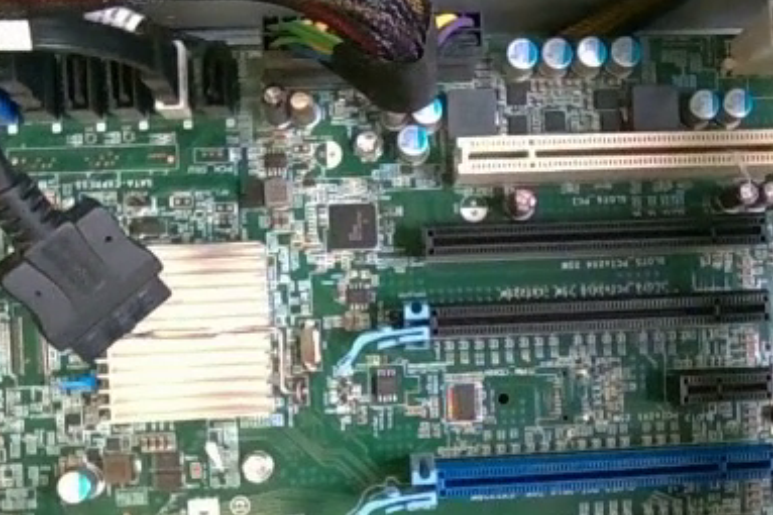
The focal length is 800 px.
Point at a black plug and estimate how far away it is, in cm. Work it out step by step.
Position in the image: (89, 283)
Opposite edges: (39, 232), (130, 329)
Size in pixels = sqrt((130 - 39)^2 + (329 - 232)^2) = 133 px
Physical size: about 2.4 cm
Depth = focal length * physical size / size in pixels = 800 * 2.4 / 133 = 14.4 cm
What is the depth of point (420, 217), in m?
0.212
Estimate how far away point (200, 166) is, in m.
0.208
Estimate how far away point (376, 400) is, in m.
0.211
